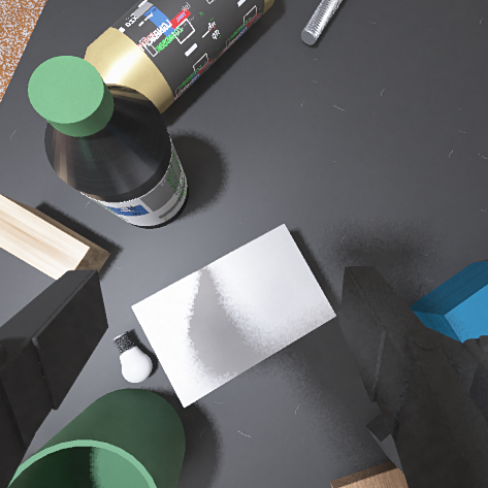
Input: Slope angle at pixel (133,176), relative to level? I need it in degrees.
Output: 58
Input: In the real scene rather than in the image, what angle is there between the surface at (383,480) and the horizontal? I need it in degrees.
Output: 1
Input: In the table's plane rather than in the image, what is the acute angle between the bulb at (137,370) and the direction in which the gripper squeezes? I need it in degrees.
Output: 60
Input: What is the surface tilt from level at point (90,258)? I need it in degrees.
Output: 90
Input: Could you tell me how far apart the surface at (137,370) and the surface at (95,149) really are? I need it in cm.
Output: 17
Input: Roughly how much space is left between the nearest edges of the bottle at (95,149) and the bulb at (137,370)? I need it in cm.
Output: 8
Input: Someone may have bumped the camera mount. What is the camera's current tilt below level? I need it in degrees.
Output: 83
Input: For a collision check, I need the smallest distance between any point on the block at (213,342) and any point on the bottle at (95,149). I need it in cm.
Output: 5
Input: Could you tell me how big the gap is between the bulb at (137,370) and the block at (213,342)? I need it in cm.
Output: 2
